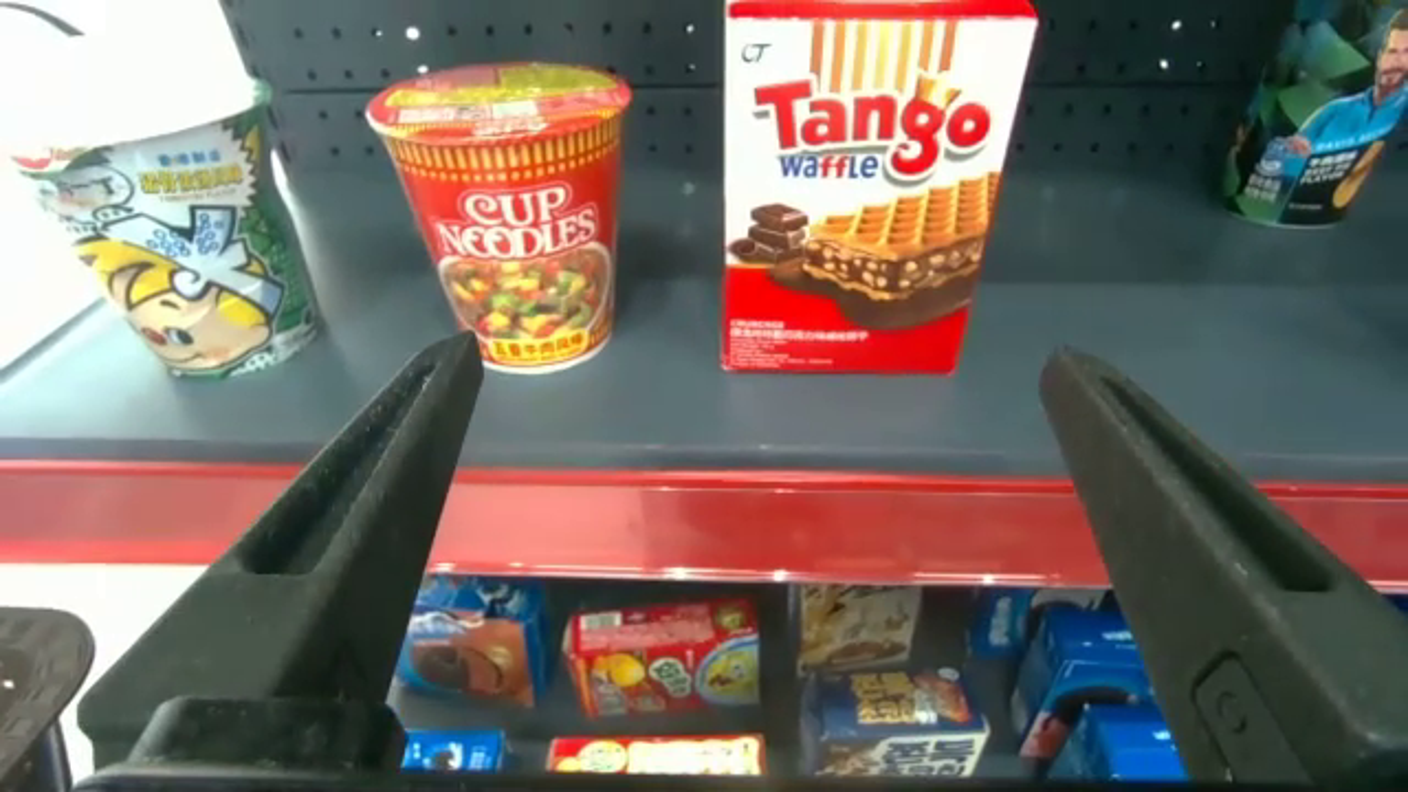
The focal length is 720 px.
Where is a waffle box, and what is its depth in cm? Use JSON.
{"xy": [876, 185], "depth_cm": 25.1}
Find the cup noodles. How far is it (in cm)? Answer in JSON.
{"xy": [500, 210], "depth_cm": 25.2}
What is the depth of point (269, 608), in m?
0.073
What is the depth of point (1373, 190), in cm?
46.0
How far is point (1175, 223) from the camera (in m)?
0.423
